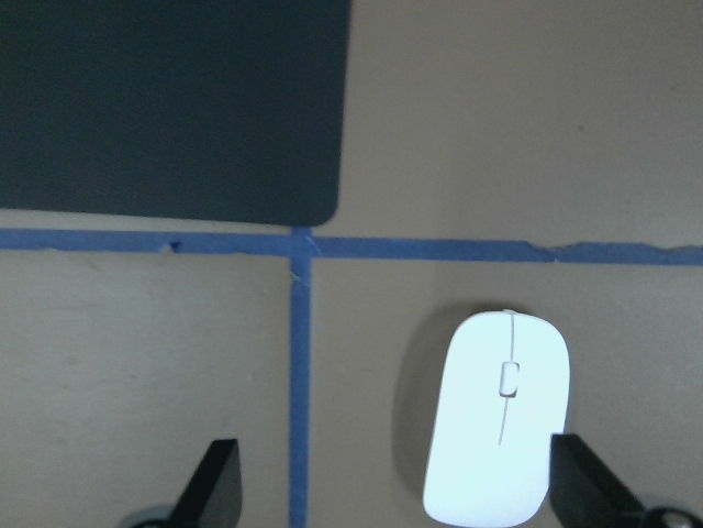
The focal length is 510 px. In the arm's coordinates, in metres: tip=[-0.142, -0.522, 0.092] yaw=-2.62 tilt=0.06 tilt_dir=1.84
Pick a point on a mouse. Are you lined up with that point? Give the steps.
Mouse: pixel (499, 418)
Going straight down, the gripper lands at: (381, 355)
Error right in the image ≈ 0.051 m
Error up in the image ≈ -0.024 m
Image right, in the arm's axes = (cos(yaw), sin(yaw)) = (cos(-2.62), sin(-2.62)) = (-0.867, -0.498)
Image up, in the arm's axes = (-sin(yaw), cos(yaw)) = (0.498, -0.867)
Move = error right · image right + error up · image up = 0.051 · (-0.867, -0.498) + (-0.024) · (0.498, -0.867) = (-0.056, -0.005) m
Target = tip + move = (-0.142, -0.522) + (-0.056, -0.005) = (-0.198, -0.527) m
Distance to move = √((-0.056)² + (-0.005)²) = 0.056 m
Lined up (within 0.02 m)? 0.056 ≥ 0.02, so no
